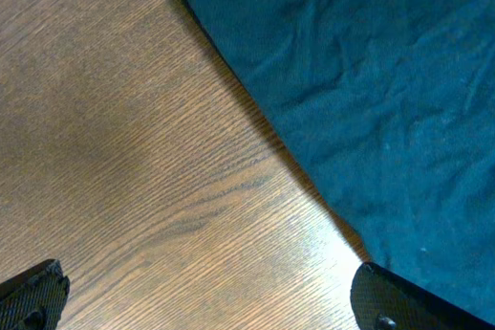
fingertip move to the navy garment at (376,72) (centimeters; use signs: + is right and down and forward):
[+10.0, -4.4, +12.0]
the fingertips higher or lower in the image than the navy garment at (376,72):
lower
